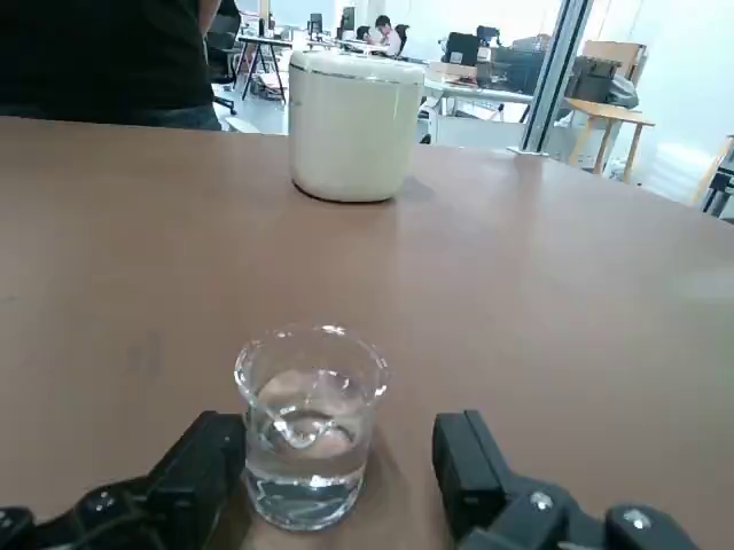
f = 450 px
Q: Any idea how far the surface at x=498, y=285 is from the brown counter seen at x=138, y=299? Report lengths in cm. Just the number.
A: 25.3
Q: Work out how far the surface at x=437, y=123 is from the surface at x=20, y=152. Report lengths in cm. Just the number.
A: 223.4
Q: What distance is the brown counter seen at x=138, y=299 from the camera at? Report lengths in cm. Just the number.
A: 26.6
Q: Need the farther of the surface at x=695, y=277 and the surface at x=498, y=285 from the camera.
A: surface at x=695, y=277
